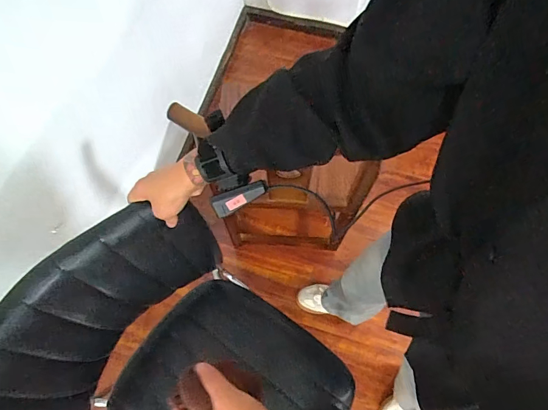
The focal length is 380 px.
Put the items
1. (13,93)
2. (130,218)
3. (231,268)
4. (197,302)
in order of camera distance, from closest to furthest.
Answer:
(130,218) → (197,302) → (231,268) → (13,93)

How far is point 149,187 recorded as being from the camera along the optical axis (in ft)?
1.538

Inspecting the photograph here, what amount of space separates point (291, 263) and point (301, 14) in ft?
3.491

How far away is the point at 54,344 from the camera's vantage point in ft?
1.746

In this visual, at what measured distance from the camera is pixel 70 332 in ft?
1.805

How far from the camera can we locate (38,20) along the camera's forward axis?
1.375 meters

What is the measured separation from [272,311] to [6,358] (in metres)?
0.538

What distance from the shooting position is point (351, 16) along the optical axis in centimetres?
170.6

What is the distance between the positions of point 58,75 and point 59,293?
1454 millimetres

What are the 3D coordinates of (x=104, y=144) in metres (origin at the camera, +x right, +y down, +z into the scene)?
(-0.904, -0.301, 2.060)

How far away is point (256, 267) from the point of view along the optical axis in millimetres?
1336

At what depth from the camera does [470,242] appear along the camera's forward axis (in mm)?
373

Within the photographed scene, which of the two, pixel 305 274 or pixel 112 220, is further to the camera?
pixel 305 274

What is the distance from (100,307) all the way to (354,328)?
3.017 feet

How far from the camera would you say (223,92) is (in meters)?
1.671

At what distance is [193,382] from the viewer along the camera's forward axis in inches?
14.47

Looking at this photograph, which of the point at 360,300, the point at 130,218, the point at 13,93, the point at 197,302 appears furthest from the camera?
the point at 13,93

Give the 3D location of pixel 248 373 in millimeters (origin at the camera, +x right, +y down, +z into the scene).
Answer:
(-55, 372, 781)

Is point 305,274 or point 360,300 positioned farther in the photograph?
point 305,274

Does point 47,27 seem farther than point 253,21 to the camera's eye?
No

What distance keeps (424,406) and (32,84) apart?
1.822m

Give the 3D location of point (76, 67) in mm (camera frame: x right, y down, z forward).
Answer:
(-826, -560, 1661)

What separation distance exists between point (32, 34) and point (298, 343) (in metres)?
1.434
